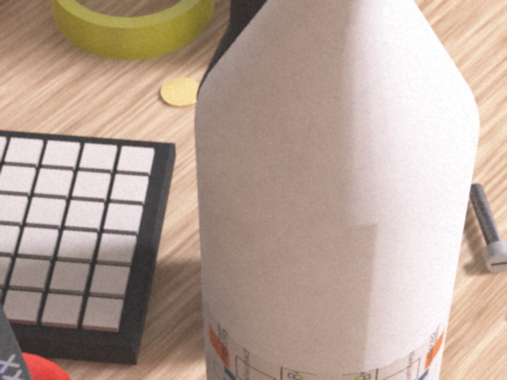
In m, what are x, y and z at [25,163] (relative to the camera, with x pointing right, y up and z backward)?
(-0.114, 0.013, -0.727)

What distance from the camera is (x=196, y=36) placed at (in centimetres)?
81.0

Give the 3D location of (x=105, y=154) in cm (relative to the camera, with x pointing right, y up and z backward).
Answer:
(-7.4, 1.8, -73.0)

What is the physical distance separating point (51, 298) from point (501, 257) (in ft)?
0.701

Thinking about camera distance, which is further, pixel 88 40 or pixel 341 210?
pixel 88 40

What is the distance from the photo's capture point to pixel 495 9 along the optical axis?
32.45 inches

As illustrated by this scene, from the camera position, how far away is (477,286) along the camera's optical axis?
696 mm

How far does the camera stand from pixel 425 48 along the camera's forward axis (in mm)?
417

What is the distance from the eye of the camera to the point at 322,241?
0.426 m

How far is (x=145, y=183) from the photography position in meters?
0.717

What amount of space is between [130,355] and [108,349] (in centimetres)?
1.0

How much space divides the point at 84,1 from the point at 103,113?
0.295ft

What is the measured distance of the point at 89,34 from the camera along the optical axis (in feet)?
2.595

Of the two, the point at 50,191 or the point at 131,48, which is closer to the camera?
the point at 50,191

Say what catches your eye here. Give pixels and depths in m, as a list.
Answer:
- bolt (489,231): 0.705 m

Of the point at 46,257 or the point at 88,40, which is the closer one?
the point at 46,257

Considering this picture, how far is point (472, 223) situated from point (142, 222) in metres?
0.163

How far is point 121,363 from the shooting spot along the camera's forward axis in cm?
66.5
